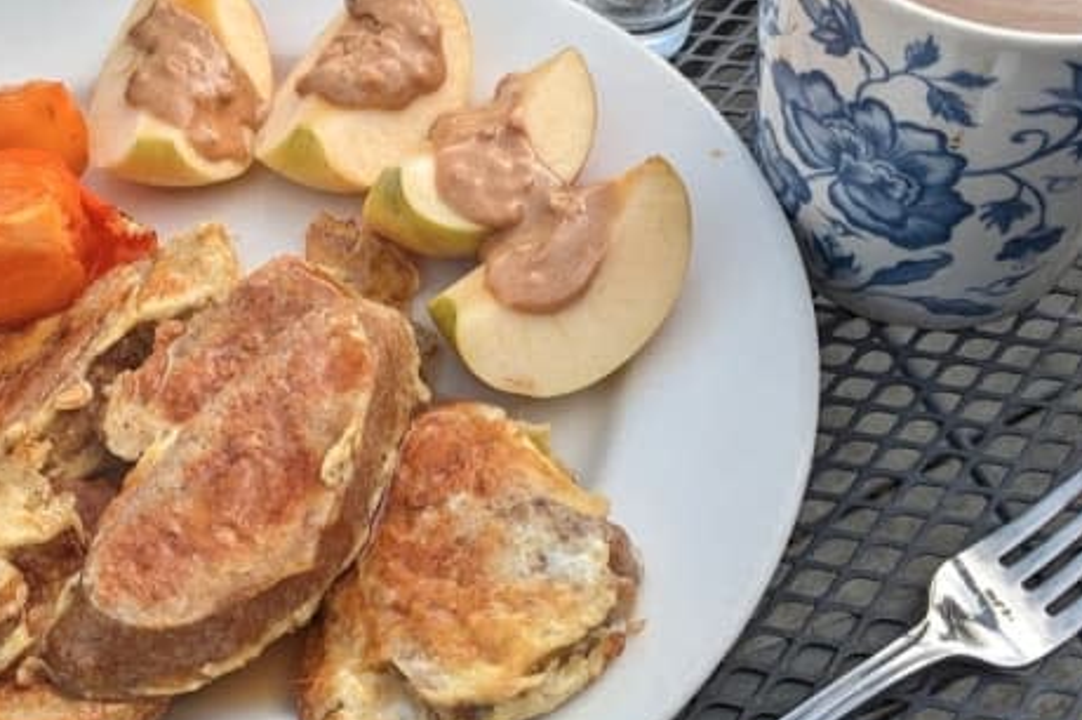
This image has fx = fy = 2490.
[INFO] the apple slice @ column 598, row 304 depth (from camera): 52 cm
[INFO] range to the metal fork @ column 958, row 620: 49 cm
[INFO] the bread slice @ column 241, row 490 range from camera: 48 cm
